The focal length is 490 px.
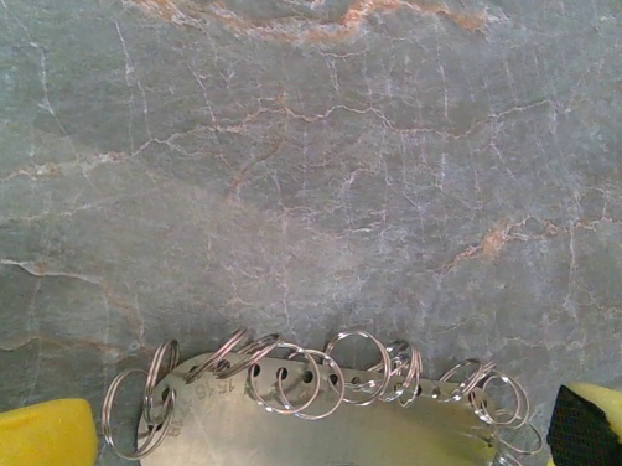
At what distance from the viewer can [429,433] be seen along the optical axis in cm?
19.1

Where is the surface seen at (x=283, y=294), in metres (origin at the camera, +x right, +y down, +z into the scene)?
(-0.009, 0.020, 0.162)

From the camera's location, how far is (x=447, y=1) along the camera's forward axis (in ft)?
0.69

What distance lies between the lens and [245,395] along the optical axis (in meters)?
0.15

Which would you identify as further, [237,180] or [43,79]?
[237,180]

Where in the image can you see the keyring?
(337,384)

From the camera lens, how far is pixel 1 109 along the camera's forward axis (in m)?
0.12

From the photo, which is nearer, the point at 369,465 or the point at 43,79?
the point at 43,79

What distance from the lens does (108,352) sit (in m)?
0.13

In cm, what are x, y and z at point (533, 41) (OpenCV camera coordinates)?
(11.2, -9.6, 24.2)

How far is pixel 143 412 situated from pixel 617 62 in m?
0.31

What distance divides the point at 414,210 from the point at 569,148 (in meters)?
0.12

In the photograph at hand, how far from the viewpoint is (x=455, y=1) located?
21.4 cm

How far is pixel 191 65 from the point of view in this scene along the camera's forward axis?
15.0cm

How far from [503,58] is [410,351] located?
0.474ft

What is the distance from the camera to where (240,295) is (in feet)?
0.51

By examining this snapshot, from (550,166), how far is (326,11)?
0.14m

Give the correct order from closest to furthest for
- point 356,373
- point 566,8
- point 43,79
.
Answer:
point 43,79 < point 356,373 < point 566,8
